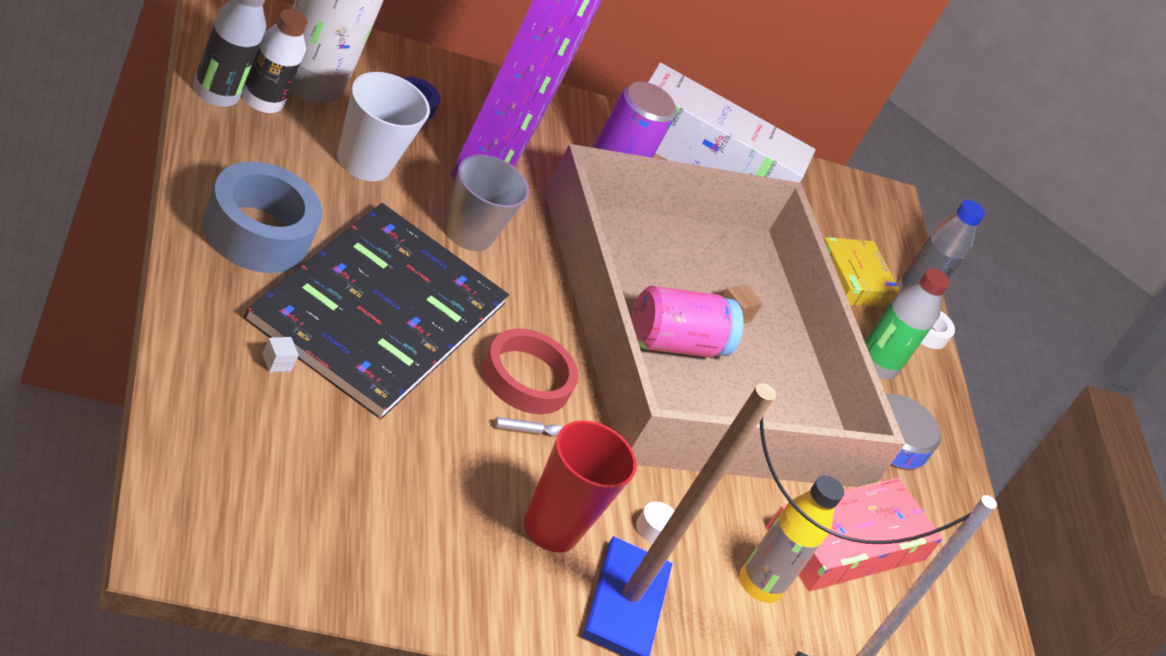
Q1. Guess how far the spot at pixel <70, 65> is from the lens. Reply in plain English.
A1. The spot at pixel <70, 65> is at a depth of 12ft.

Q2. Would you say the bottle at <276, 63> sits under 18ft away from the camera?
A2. Yes

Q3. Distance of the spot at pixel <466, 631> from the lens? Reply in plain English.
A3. Looking through the camera, the spot at pixel <466, 631> is about 6ft away.

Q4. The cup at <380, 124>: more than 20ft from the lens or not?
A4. No

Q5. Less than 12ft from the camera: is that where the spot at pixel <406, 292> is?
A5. Yes

